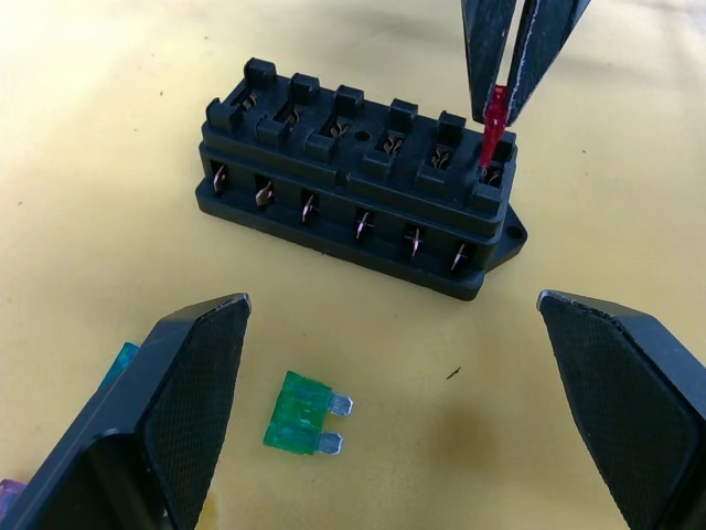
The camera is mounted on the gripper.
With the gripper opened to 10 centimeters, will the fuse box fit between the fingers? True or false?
true
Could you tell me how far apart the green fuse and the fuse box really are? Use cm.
roughly 6.1 centimeters
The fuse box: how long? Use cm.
roughly 10.6 centimeters
